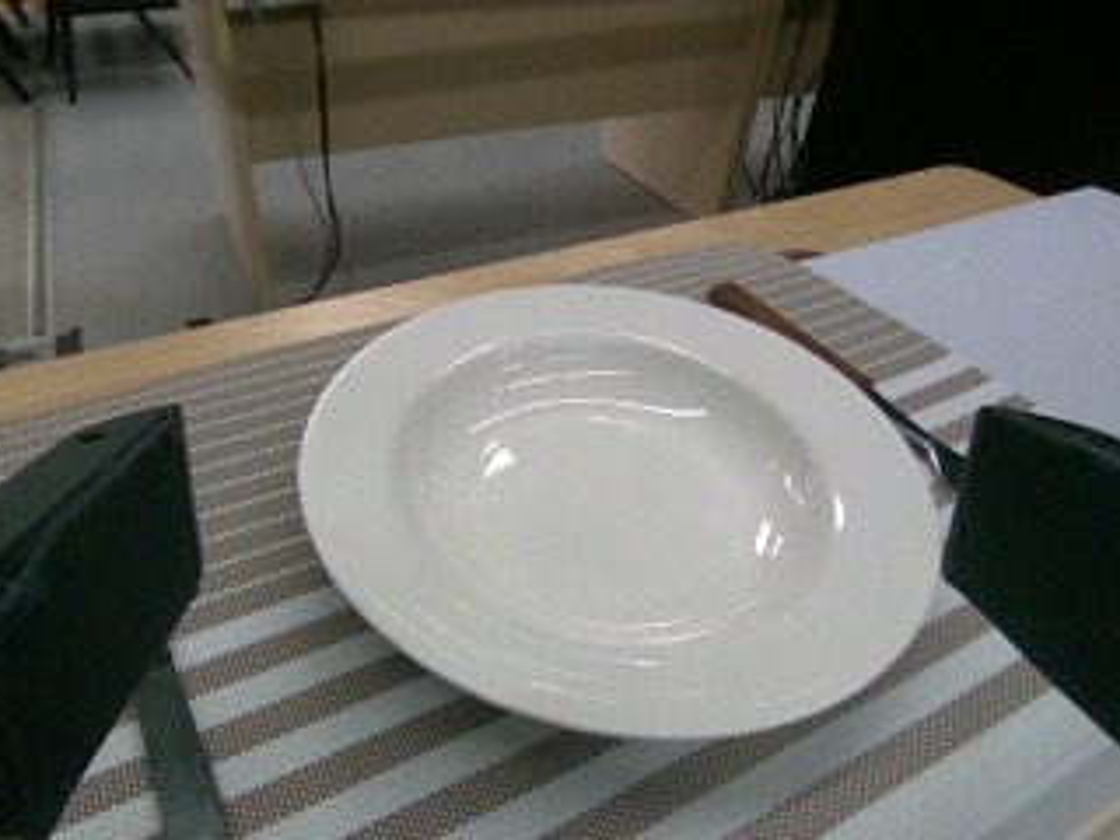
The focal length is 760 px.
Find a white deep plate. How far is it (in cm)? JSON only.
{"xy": [617, 498], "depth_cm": 28.9}
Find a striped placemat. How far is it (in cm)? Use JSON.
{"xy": [351, 747], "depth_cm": 21.6}
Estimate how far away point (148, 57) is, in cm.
310.5
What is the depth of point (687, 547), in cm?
27.4
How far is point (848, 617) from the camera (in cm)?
21.9
